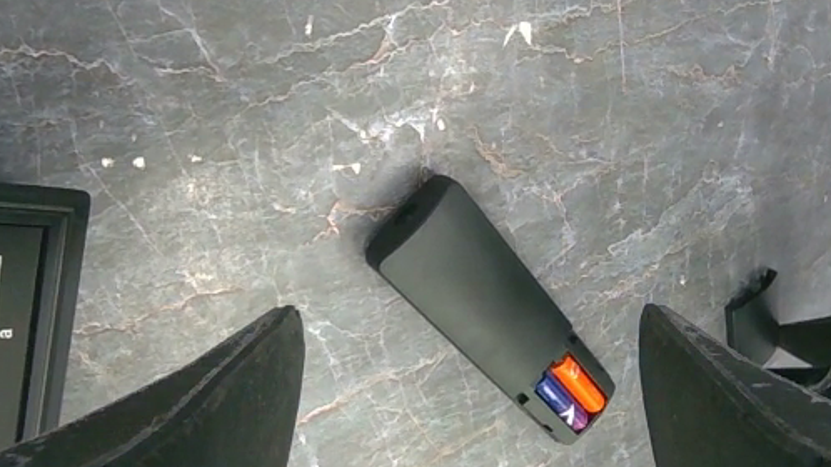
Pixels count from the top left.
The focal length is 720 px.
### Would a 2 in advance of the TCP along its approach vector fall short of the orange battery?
yes

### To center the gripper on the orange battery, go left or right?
right

